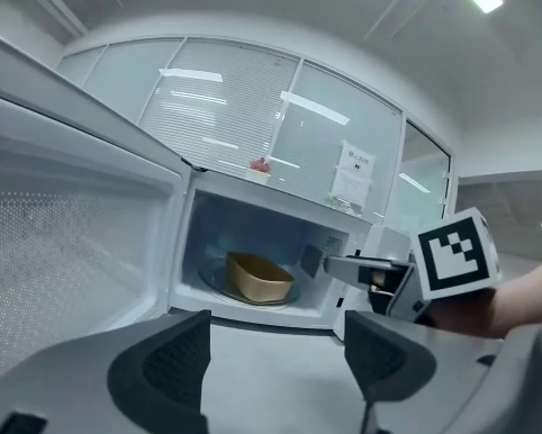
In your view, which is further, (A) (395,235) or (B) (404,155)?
(B) (404,155)

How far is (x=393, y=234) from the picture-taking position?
277 mm

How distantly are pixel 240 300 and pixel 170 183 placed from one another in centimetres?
22.7

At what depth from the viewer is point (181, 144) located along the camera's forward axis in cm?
113.1

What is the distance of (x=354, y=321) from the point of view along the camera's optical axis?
0.229 ft

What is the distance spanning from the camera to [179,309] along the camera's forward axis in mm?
258

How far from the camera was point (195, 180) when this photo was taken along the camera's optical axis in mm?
248

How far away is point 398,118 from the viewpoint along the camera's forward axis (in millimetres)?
1329

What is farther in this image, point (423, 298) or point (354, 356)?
point (423, 298)

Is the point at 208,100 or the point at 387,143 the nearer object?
the point at 208,100

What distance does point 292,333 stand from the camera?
29.1cm

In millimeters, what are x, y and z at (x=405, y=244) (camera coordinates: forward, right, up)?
(283, 269, -51)

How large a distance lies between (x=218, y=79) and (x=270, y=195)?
1452mm

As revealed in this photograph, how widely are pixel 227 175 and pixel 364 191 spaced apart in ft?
4.38

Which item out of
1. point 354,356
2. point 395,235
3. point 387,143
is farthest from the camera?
point 387,143

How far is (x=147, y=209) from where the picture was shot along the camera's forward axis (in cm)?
17.0

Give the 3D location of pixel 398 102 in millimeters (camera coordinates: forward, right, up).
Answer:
(1312, 1271, 1191)

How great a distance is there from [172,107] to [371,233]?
154.5cm

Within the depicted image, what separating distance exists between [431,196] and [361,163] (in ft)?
3.79

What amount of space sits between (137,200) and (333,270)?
243 millimetres

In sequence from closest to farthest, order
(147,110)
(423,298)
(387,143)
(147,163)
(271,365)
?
(423,298)
(147,163)
(271,365)
(147,110)
(387,143)

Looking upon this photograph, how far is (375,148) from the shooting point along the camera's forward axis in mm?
1297

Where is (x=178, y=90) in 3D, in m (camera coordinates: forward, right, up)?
(1.116, -0.741, 1.027)
